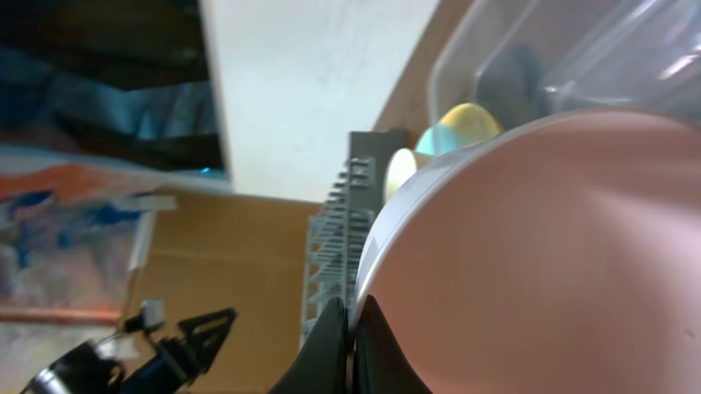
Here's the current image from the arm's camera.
How far is the point at (47, 115) from me, looking through this camera, in cm?
109.2
Need depth of the point at (645, 147) from the camera. [cm]
10.1
Find the distance between the white bowl at (548, 252) and the camera. [cm]
13.6
